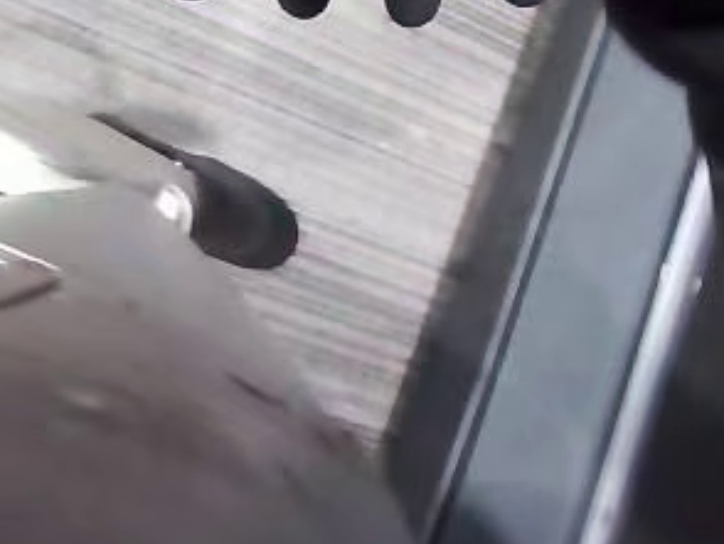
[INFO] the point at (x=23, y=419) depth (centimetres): 10
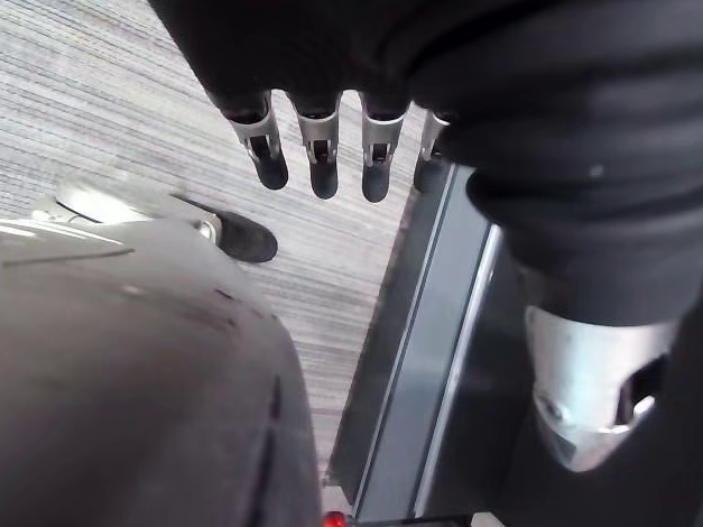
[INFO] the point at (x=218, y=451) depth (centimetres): 7
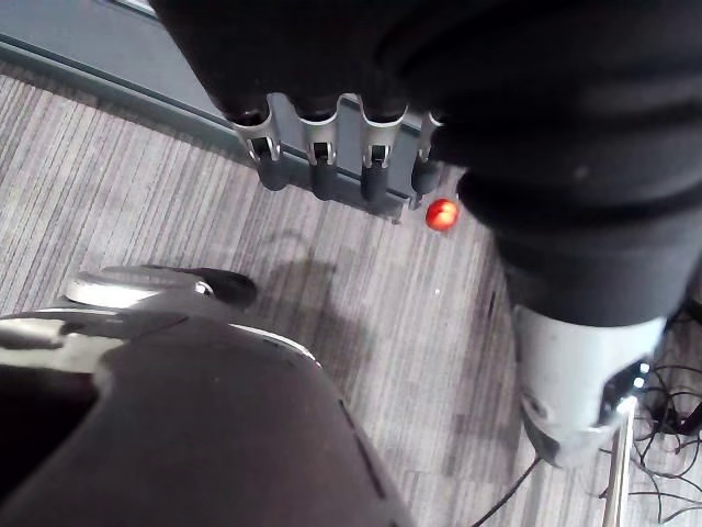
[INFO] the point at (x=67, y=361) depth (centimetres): 12
